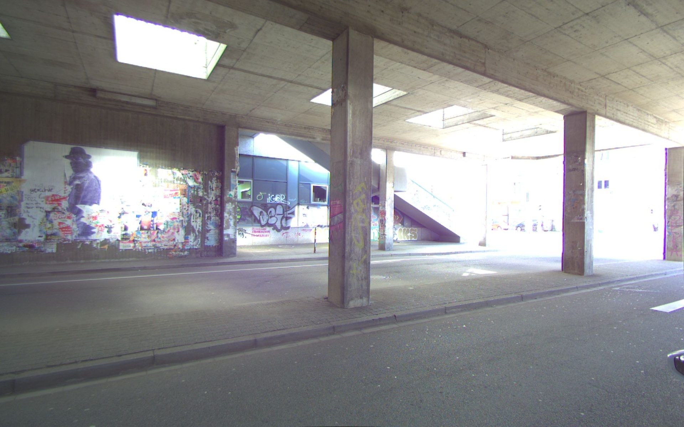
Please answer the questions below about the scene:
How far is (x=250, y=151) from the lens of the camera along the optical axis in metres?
16.3

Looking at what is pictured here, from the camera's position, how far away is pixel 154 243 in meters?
11.3

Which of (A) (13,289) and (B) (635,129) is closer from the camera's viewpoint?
(A) (13,289)

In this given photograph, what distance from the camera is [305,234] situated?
17.9 meters

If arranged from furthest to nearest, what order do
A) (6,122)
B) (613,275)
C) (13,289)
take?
(6,122) > (613,275) > (13,289)

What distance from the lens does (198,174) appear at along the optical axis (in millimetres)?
11960

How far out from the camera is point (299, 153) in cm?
1761

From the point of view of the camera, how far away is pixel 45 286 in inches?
274

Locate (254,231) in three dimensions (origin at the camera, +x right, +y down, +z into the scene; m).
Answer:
(-4.22, 0.72, 16.51)

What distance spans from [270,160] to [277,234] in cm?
347

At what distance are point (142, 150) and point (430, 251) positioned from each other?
12.0m

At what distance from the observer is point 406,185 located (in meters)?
18.9

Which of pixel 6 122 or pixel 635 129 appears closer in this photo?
pixel 6 122

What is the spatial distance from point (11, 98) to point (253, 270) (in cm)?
791

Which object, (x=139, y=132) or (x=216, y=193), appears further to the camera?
(x=216, y=193)

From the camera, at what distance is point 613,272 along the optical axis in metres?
9.07

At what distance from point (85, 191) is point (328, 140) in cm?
880

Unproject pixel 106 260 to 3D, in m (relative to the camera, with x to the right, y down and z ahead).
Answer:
(-6.98, 1.25, 10.27)

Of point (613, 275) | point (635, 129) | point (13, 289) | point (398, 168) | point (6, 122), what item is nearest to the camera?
point (13, 289)

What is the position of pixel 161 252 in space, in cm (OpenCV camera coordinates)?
(-594, 114, 1140)

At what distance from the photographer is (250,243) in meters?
16.2

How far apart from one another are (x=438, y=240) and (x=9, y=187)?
18194mm

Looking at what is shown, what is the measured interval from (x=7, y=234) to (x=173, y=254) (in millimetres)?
4110
